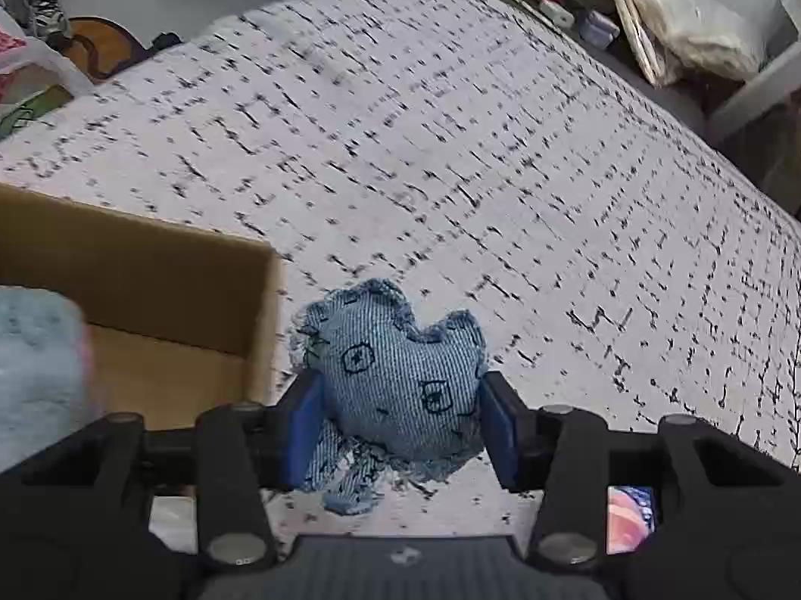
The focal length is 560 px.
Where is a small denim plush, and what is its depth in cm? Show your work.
Pixel: (398, 381)
Endpoints: (380, 279), (400, 470)
Apparent span = sqrt((400 - 380)^2 + (470 - 279)^2) = 192 px
Real span ≈ 5.3 cm
Depth = focal length * real span / apparent span = 560 * 5.3 / 192 = 15.5 cm
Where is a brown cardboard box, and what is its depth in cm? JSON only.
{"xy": [179, 306], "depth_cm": 25.1}
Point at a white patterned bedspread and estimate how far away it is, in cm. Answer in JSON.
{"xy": [385, 122], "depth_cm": 43.9}
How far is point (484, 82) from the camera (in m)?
0.531
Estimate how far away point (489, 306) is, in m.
0.358
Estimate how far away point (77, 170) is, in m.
0.315
